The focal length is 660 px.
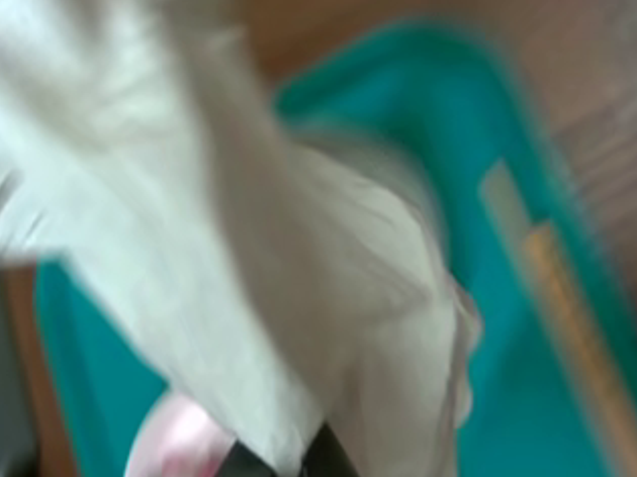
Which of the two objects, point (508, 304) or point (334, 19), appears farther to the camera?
point (334, 19)

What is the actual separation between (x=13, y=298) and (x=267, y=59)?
0.793 ft

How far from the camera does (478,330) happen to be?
0.30 m

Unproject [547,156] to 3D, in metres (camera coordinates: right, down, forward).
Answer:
(0.100, -0.036, 0.292)

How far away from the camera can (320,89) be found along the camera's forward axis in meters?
0.34

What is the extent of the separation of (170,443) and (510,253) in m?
0.20

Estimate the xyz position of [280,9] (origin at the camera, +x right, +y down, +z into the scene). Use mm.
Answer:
(-21, -125, 352)

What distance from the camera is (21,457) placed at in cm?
41.5

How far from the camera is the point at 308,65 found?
1.127 feet

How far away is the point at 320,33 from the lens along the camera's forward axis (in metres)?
0.34

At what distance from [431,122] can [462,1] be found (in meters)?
0.06

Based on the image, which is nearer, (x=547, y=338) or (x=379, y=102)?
(x=547, y=338)

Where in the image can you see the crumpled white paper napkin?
[191,193]

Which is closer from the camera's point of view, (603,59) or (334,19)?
(603,59)

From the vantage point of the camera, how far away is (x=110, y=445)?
39.4 centimetres

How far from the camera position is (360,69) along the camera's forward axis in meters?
0.33

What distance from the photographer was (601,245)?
284 millimetres

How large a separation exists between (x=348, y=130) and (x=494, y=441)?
0.16 metres
